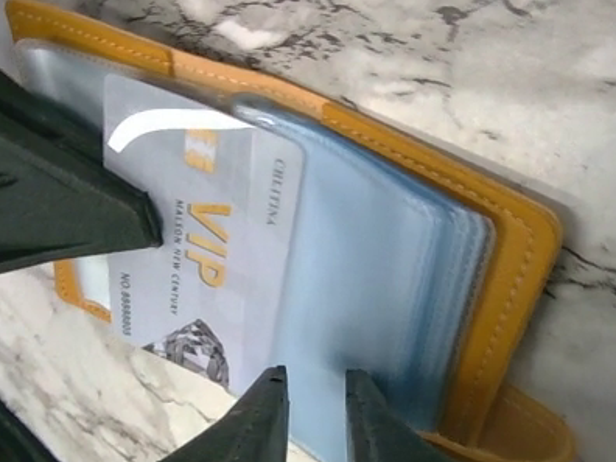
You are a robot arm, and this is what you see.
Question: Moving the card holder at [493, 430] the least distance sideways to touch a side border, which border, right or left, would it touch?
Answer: right

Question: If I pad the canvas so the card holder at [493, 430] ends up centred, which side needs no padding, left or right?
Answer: left

